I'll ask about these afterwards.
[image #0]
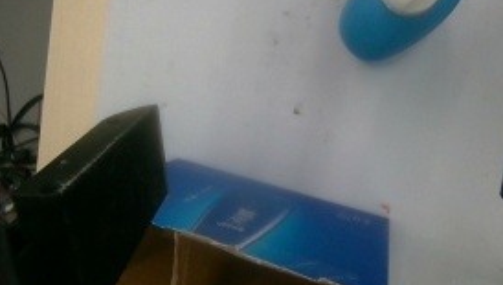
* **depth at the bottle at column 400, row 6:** 0.20 m
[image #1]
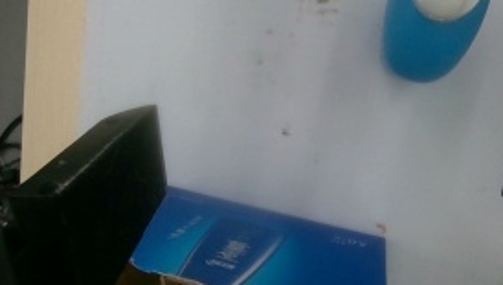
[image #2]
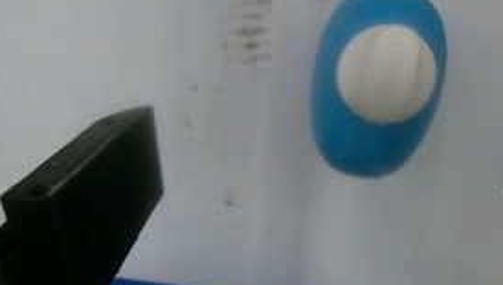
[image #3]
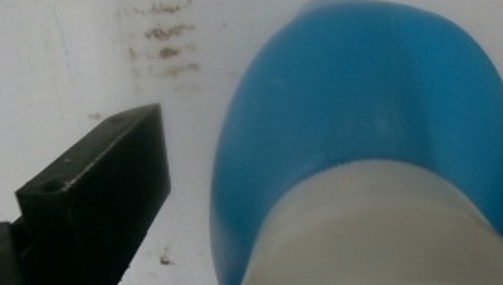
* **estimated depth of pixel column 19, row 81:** 0.25 m
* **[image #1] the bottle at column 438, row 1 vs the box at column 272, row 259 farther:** the box
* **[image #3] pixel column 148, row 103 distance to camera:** 0.24 m
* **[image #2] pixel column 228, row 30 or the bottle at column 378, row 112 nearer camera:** the bottle at column 378, row 112
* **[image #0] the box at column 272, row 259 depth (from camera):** 0.28 m
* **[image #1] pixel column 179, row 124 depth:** 0.44 m
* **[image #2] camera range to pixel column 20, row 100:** 0.38 m
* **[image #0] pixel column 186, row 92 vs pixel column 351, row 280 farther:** pixel column 186, row 92
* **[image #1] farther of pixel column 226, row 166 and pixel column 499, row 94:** pixel column 226, row 166
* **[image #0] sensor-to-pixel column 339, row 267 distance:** 0.29 m
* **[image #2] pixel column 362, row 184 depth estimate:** 0.32 m
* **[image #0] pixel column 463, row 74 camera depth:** 0.36 m
